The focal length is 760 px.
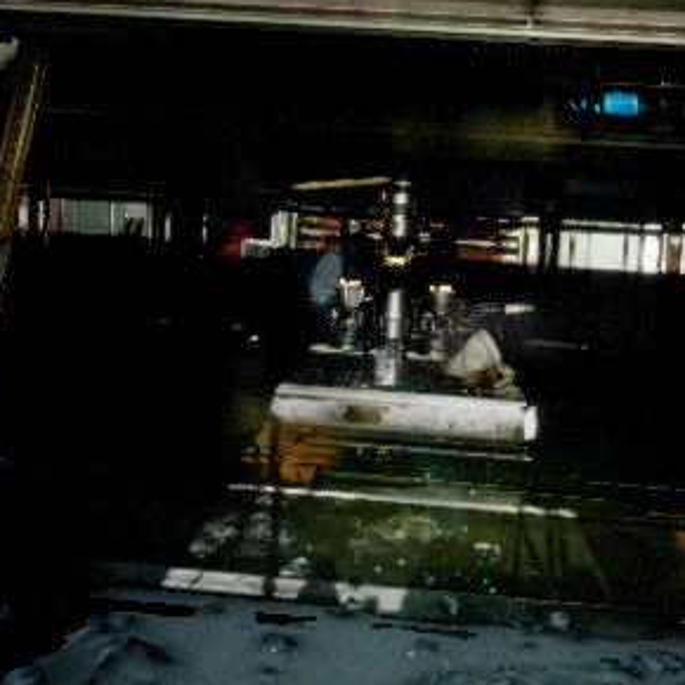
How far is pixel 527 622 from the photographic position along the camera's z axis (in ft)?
16.2

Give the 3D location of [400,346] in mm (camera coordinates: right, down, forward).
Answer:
(749, 7, 9104)

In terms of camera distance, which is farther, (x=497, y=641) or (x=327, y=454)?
(x=327, y=454)

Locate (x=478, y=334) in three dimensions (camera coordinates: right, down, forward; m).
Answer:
(1.79, -0.12, 9.69)

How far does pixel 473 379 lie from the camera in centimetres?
926

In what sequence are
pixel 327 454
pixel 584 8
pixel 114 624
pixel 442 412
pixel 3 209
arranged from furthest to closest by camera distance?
pixel 442 412, pixel 327 454, pixel 114 624, pixel 3 209, pixel 584 8

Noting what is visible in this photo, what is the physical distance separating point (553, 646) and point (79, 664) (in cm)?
260

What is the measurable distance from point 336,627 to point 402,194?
503cm

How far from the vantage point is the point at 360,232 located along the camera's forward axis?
9.00 m

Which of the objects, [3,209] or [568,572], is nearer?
[3,209]

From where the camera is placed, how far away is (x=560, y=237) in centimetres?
980

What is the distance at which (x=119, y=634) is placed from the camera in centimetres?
504

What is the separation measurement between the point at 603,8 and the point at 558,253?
8.13 m

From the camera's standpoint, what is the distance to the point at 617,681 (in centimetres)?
403

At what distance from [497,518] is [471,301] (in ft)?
13.8

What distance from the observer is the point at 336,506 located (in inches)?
273

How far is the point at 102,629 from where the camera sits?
5057mm

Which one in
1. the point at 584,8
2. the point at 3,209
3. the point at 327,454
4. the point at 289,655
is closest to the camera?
the point at 584,8

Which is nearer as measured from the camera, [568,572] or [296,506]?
[568,572]

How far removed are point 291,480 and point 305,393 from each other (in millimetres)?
1948

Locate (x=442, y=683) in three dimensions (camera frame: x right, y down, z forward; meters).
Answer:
(0.57, 1.71, 4.18)

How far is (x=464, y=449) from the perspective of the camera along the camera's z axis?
327 inches

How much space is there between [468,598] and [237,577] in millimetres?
1575
